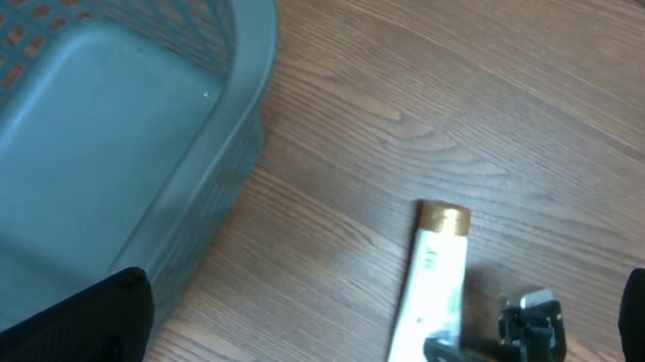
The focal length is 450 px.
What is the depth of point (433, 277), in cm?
42.8
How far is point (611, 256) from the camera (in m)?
0.470
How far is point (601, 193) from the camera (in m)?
0.480
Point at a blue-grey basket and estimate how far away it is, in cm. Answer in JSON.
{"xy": [127, 57], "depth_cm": 45.1}
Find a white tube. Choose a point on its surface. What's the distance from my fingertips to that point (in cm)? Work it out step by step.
Where the fingertips would meet: at (374, 295), depth ≈ 9.5 cm
White tube: at (429, 313), depth ≈ 42.1 cm
Ahead = object depth - fingertip depth = 42.1 - 9.5 = 32.6 cm
Right of the fingertips ≈ 4.9 cm
Down from the fingertips ≈ 13.3 cm
Straight-line distance = √(ahead² + right² + down²) = √(32.6² + 4.9² + 13.3²) = 35.5 cm
